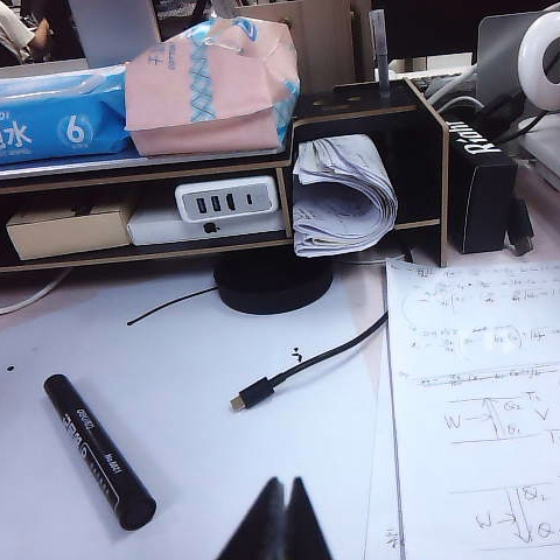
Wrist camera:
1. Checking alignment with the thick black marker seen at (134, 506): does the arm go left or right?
left
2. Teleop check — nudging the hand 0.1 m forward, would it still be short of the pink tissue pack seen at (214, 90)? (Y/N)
Y
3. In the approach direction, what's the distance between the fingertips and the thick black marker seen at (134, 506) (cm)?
9.8 cm
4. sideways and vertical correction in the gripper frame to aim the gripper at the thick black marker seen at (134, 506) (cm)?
left 9.2 cm, down 14.8 cm
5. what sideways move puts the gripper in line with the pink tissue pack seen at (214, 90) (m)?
left 0.088 m
